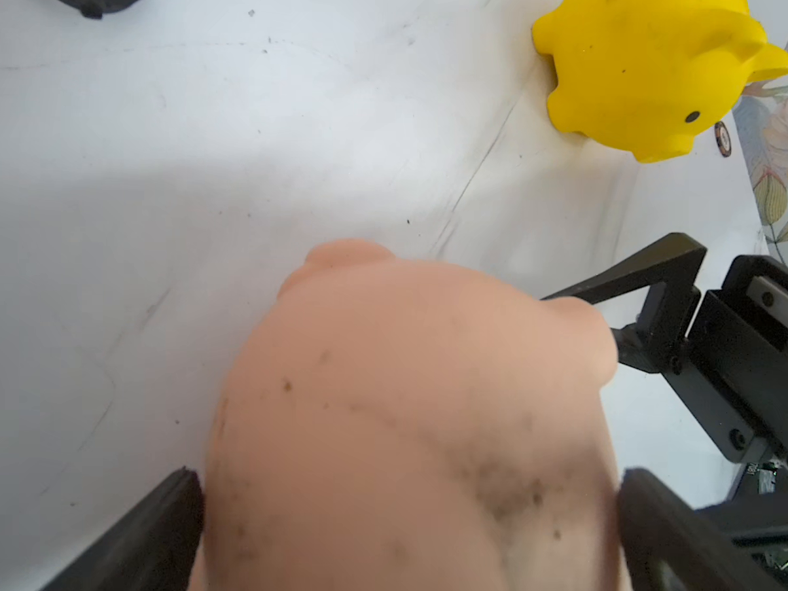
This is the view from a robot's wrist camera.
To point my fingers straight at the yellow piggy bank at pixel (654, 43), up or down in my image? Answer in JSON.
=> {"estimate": "up"}
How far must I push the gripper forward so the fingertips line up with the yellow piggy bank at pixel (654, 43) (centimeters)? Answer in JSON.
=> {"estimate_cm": 18}
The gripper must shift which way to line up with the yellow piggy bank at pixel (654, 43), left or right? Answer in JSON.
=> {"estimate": "right"}
